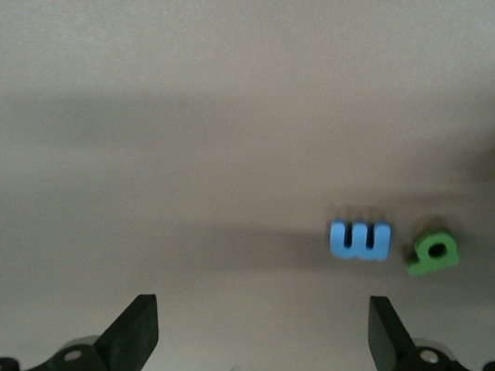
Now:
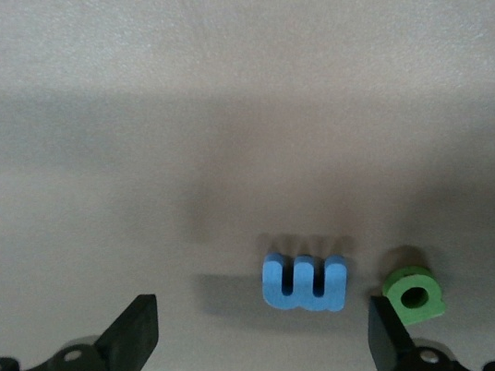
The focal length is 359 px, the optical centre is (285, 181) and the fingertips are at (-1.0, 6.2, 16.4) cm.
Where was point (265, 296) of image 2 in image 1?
[331, 248]
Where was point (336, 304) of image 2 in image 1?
[382, 254]
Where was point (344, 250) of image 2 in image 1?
[388, 217]
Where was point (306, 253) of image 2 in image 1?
[360, 218]
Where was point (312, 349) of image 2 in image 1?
[363, 288]
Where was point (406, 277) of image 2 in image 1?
[432, 235]
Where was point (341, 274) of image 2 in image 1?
[385, 234]
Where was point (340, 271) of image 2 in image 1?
[385, 232]
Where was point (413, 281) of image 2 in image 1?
[436, 238]
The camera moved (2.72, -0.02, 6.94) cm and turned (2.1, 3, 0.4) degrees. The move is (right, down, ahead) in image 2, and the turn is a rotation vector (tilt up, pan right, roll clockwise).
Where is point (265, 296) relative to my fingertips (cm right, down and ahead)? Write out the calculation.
Match in image 1: (331, 248)
Lens distortion: small
Corrected for the turn = (331, 248) rotated by (-2.1, -3, -0.4) degrees = (313, 261)
Parallax in x = 313 - 265 = 48 px
Pixels from centre = 313 - 285 = 28 px
Depth = (focal length × move right - pixels from centre × move ahead) / parallax = (359 × 2.72 - 28 × 6.94) / 48 = (976.48 - 194.32) / 48 = 782.16 / 48 = 16.3 cm
Right of the camera = (x - centre x) × depth / focal length = (265 - 285) × 16.3 / 359 = -0.9 cm
Down from the camera = (y - centre y) × depth / focal length = (296 - 181) × 16.3 / 359 = 5.2 cm
From the fingertips = (right, down, depth) - fingertips = (-0.9, 5.2, 16.3) - (-1.0, 6.2, 16.4) = (0.1, -1.0, -0.1) cm
Would closing now pinch that exact spot? yes
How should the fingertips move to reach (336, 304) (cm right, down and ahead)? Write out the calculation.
Match in image 1: (382, 254)
Lens distortion: small
Corrected for the turn = (382, 254) rotated by (-2.1, -3, -0.4) degrees = (363, 266)
Parallax in y = 266 - 304 = -38 px
Pixels from centre = 266 - 181 = 85 px
Depth = (focal length × move down - pixels from centre × move ahead) / parallax = (359 × (-0.02) - 85 × 6.94) / (-38) = (-7.18 - 589.9) / (-38) = -597.08 / (-38) = 15.7 cm
Right of the camera = (x - centre x) × depth / focal length = (336 - 285) × 15.7 / 359 = 2.2 cm
Down from the camera = (y - centre y) × depth / focal length = (304 - 181) × 15.7 / 359 = 5.4 cm
From the fingertips = (right, down, depth) - fingertips = (2.2, 5.4, 15.7) - (-1.0, 6.2, 16.4) = (3.2, -0.8, -0.7) cm
Would closing now pinch that exact spot? maybe
